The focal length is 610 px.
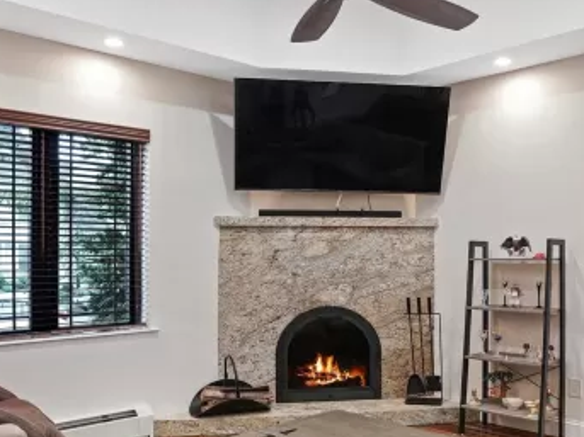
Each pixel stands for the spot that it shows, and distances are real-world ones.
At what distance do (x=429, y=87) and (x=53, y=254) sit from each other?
9.45 feet

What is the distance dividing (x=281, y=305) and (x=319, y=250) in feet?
1.64

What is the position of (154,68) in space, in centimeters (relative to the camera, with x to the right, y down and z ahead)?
(-94, -102, 436)

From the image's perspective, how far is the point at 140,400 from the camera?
164 inches

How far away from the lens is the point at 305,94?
177 inches

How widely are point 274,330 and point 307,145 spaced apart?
4.60 ft

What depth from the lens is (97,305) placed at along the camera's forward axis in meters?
4.15

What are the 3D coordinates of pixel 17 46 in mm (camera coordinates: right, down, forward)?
(-1611, -1009, 3830)

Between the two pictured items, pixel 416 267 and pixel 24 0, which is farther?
pixel 416 267

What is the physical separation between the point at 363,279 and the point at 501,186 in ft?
4.06

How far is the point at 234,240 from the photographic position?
4517 millimetres

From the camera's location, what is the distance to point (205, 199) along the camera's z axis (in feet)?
14.7

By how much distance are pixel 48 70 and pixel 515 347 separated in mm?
3617

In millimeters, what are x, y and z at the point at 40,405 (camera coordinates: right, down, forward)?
(-1521, 1146, 3764)

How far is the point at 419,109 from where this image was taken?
4.58 meters

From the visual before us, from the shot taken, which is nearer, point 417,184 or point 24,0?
point 24,0

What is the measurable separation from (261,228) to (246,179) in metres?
0.38

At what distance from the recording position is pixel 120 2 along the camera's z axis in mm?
3887

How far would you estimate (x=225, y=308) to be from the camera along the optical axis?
449cm

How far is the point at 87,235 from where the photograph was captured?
4.13 meters
